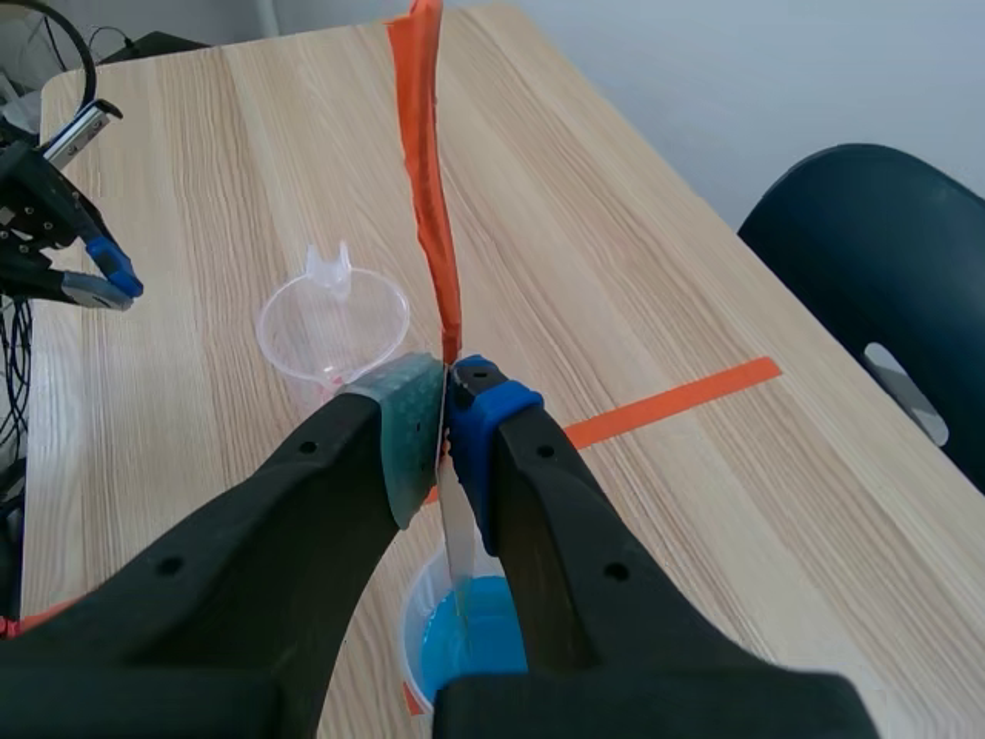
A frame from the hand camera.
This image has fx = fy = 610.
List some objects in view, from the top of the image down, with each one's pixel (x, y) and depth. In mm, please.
- orange tape: [413, 37], 97 mm
- dark chair: [881, 245], 523 mm
- clear plastic cup: [336, 322], 429 mm
- clear plastic cup: [413, 641], 311 mm
- cup with blue liquid: [439, 645], 326 mm

